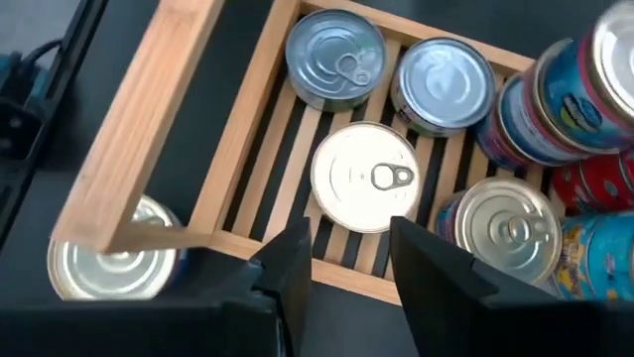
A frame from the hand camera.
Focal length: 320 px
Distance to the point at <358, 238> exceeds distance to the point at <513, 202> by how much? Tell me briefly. 1.7 inches more distance.
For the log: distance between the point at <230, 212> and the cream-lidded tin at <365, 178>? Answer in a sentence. My estimate is 4.7 inches.
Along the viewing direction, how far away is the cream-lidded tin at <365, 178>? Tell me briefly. Close to 9.5 inches.
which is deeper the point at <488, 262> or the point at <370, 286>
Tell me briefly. Probably the point at <370, 286>.
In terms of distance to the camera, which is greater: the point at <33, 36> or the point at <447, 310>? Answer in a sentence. The point at <33, 36>, it's more distant.
